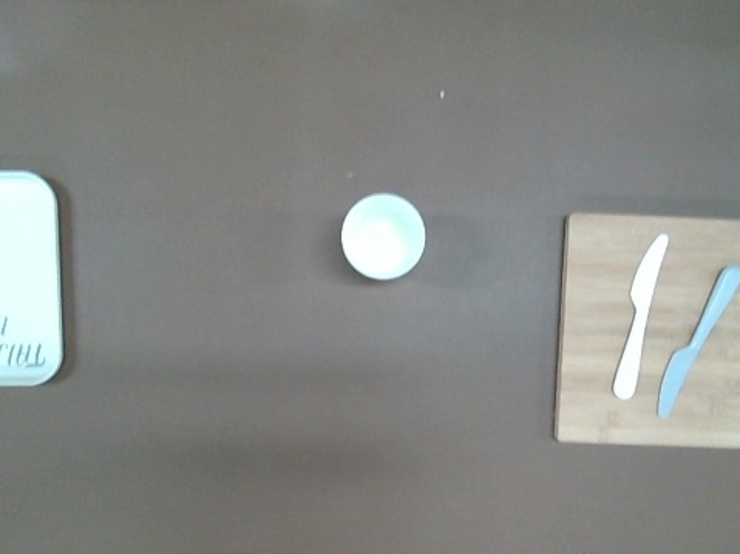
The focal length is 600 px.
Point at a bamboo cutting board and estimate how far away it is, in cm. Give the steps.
Pixel: (736, 403)
Endpoints: (712, 447), (723, 220)
Size in pixels = √((723 - 712)² + (447 - 220)²) = 227 px
Actual size ≈ 23.8 cm
Distance from the camera = focal length · actual size / size in pixels = 600 · 23.8 / 227 = 62.9 cm
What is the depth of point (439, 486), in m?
0.641
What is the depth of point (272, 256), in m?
0.627
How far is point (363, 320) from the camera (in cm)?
63.1
